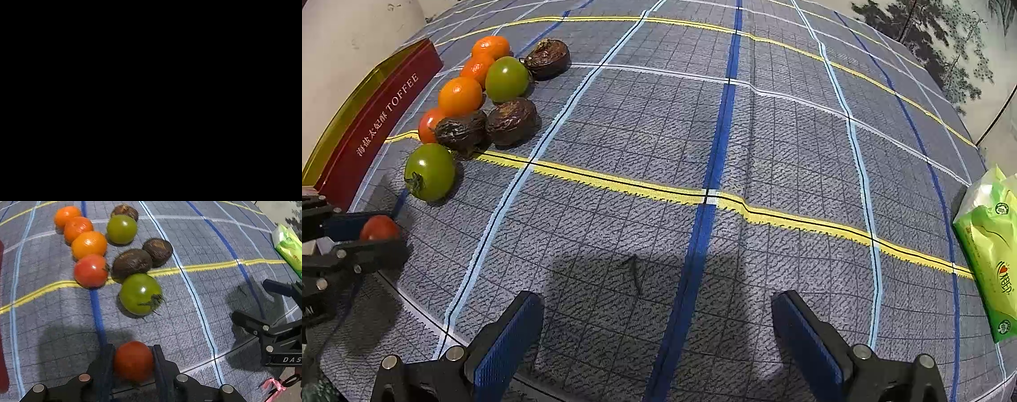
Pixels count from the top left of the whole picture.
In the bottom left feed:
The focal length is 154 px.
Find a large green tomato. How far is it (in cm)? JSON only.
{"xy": [140, 293], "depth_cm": 11.9}
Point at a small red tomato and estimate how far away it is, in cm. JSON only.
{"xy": [133, 360], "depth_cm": 9.8}
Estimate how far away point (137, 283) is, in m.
0.121
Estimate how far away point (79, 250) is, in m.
0.140
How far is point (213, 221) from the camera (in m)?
0.226
